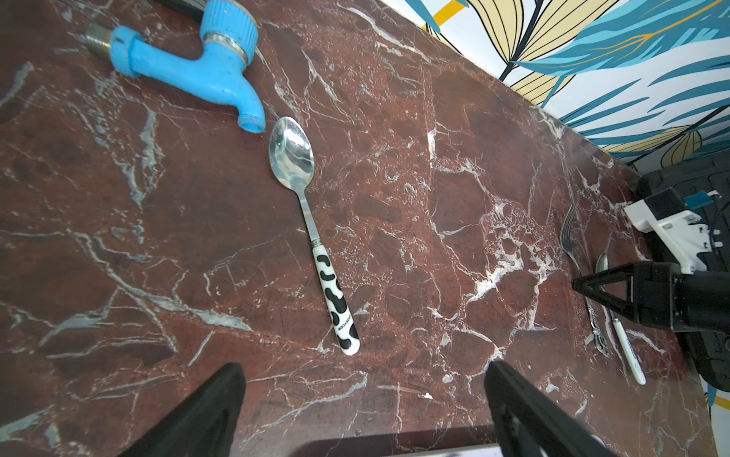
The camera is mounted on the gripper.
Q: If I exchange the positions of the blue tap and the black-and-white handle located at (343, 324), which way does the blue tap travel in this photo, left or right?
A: Right.
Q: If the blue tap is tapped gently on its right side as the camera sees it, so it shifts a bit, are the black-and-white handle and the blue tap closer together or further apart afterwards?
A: Further apart.
